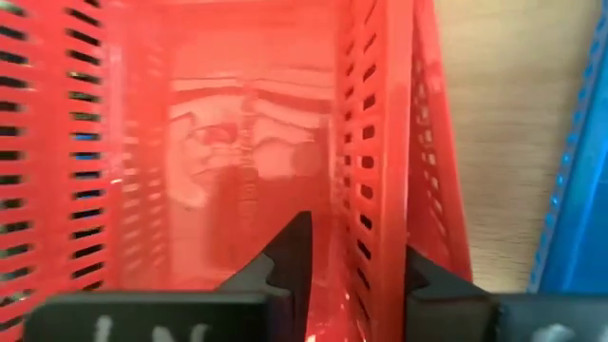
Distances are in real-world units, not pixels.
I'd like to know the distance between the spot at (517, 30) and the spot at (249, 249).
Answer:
My estimate is 145 millimeters.
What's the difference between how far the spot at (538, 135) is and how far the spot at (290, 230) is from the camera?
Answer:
32 millimeters.
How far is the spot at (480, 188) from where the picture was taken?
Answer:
Its depth is about 124 millimeters.
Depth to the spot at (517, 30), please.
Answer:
It's about 115 millimeters away.
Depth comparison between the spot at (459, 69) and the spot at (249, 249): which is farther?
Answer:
That would be the spot at (249, 249).
